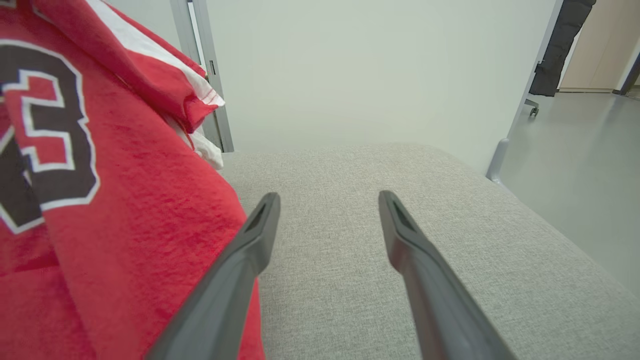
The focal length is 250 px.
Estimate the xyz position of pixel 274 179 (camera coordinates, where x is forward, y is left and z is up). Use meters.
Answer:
(0.373, 0.066, 0.001)

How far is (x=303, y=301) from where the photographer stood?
210 millimetres

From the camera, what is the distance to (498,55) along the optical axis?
73.5cm

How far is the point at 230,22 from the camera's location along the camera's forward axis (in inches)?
24.10

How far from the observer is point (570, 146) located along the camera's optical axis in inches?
66.38

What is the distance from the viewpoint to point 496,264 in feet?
0.81

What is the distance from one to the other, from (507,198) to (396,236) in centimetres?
37.3

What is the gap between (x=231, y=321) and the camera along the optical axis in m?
0.06

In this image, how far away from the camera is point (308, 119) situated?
765mm

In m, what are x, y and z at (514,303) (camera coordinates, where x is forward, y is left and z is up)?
(0.212, -0.175, -0.110)

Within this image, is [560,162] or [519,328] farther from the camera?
[560,162]

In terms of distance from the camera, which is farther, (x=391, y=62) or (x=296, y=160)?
(x=391, y=62)

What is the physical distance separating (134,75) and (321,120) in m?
0.65

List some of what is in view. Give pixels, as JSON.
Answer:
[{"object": "jersey", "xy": [125, 200]}]

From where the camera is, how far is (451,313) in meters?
0.06

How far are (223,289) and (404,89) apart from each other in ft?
2.66

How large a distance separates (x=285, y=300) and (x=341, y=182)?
0.19m

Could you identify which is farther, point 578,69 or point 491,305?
point 578,69
